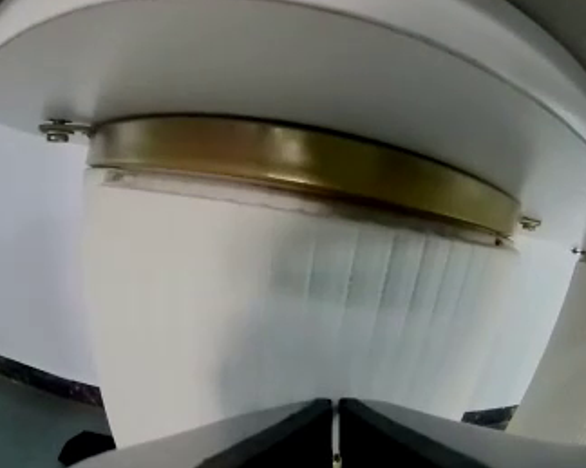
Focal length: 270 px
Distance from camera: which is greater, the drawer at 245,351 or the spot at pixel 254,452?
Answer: The drawer at 245,351
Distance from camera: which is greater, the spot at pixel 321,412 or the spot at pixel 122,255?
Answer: The spot at pixel 122,255
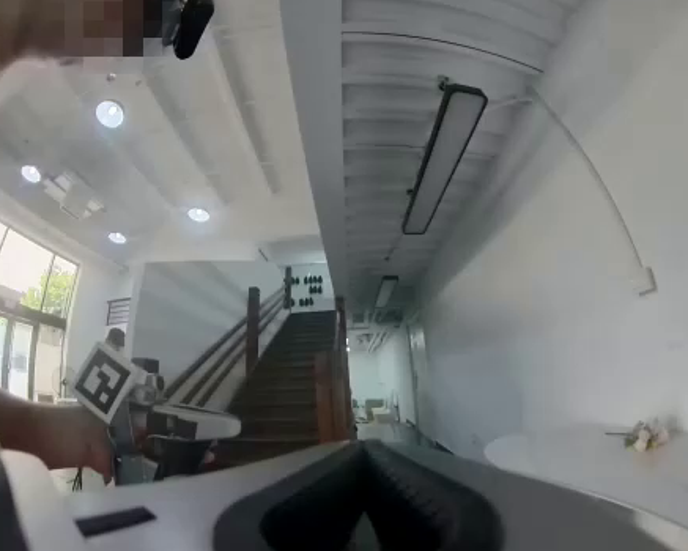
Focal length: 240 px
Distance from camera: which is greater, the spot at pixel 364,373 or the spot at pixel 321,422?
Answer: The spot at pixel 364,373
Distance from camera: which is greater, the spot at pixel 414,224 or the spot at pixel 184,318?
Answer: The spot at pixel 184,318
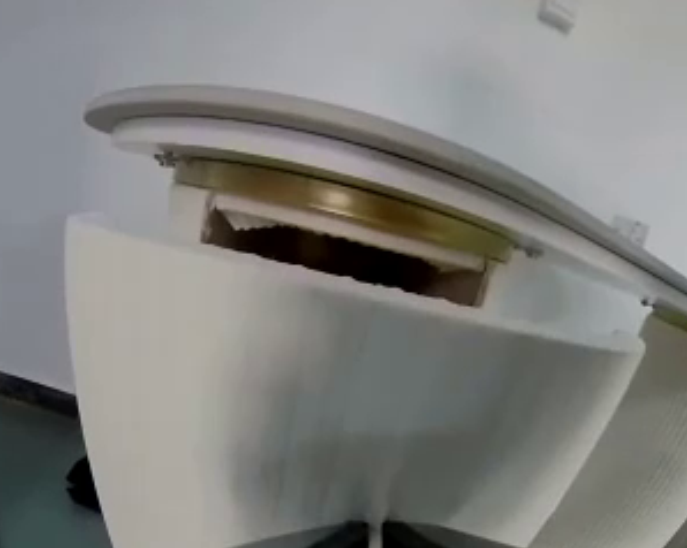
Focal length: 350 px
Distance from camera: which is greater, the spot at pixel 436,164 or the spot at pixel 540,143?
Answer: The spot at pixel 540,143
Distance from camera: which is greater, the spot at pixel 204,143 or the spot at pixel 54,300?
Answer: The spot at pixel 54,300
